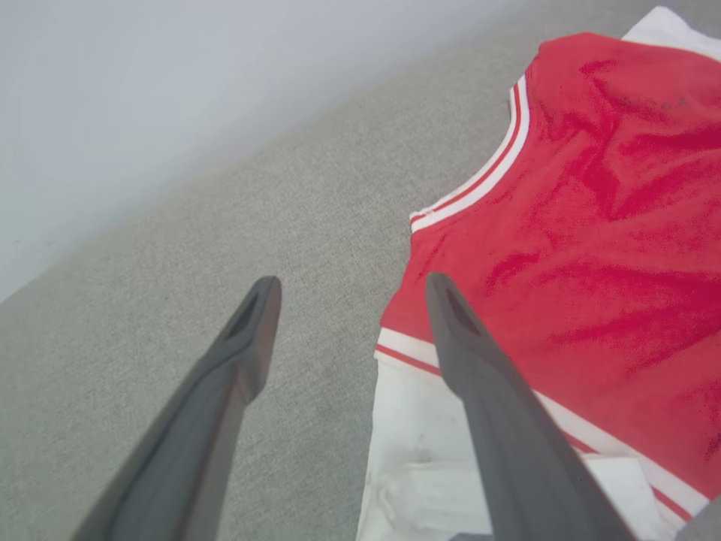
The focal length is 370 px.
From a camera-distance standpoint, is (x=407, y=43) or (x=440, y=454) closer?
(x=440, y=454)

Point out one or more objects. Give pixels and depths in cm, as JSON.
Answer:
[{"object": "white sleeve", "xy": [417, 466], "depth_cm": 18.5}]

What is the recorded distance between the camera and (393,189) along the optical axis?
0.890ft

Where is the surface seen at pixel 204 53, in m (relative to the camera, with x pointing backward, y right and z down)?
(-0.403, -0.175, -0.244)

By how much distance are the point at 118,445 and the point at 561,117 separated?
14.20 inches

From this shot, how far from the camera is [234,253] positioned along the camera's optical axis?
0.281m

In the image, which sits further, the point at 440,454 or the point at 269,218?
the point at 269,218

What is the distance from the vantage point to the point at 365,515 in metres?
0.182

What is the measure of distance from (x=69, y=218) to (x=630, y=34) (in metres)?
0.659

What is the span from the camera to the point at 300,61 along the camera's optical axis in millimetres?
455

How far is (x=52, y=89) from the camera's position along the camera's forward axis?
36.8cm

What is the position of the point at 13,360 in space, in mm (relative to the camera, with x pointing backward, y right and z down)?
(-295, -281, 73)

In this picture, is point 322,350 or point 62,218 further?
point 62,218

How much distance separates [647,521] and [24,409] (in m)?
0.386

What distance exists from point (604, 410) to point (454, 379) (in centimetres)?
13.7

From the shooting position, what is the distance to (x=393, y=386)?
20.5 centimetres

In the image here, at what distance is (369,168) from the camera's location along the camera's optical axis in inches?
11.39

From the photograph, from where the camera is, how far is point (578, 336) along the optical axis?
0.614ft
